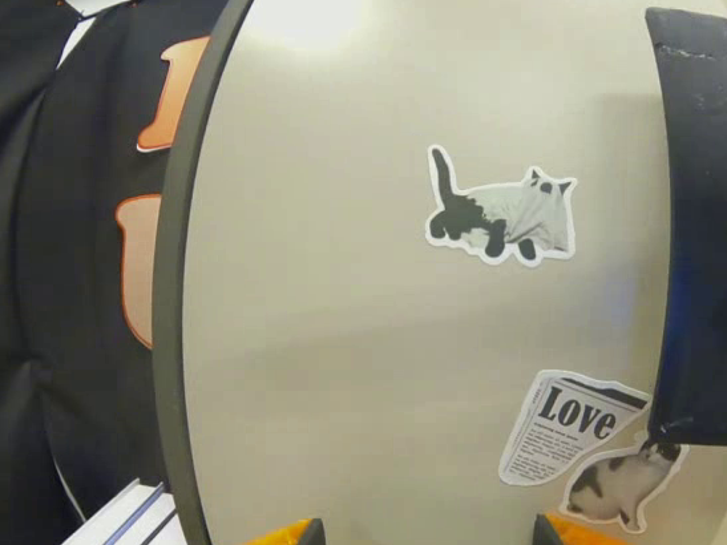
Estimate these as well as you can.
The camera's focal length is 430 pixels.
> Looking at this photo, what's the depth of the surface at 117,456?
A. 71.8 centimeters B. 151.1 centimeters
A
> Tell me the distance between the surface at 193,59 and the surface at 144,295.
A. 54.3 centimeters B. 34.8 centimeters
A
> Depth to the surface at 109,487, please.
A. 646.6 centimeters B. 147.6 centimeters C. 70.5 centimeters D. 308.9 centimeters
C
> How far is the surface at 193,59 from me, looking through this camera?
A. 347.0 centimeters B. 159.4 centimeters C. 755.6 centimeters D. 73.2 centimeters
D
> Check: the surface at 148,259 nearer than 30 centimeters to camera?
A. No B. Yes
A
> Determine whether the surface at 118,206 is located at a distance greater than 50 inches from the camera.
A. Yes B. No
B
